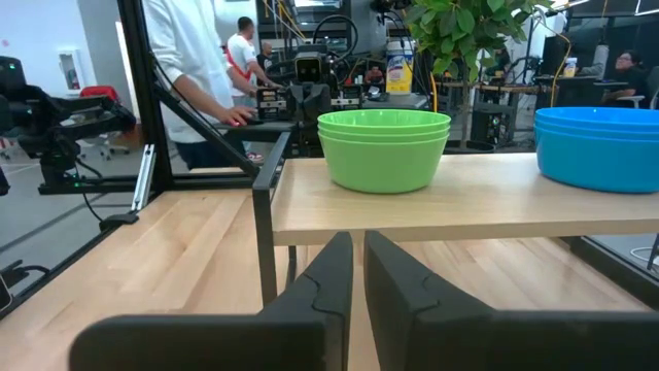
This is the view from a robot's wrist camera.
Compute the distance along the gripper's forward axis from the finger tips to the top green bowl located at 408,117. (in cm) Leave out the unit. 25.6
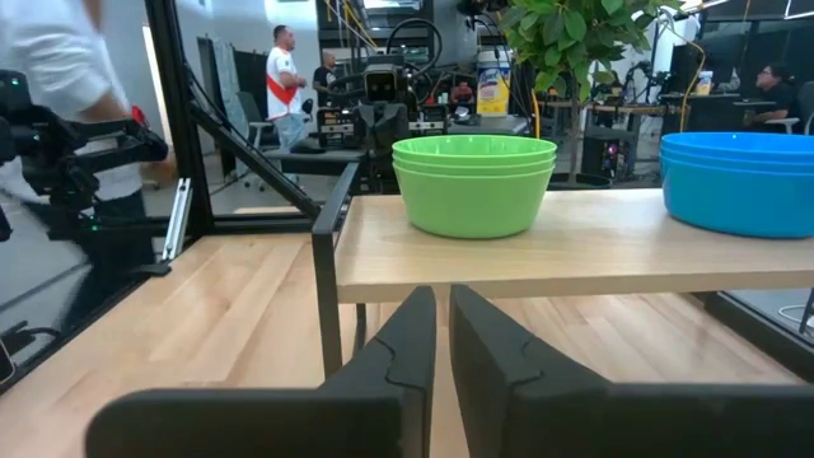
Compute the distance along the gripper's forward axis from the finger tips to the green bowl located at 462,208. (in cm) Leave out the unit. 16.3
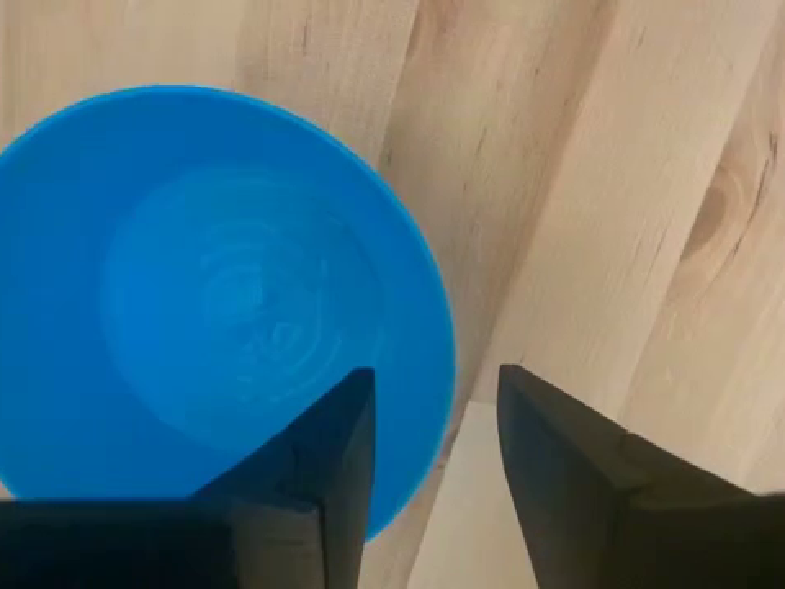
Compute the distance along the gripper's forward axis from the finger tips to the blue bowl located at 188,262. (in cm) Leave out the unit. 6.0
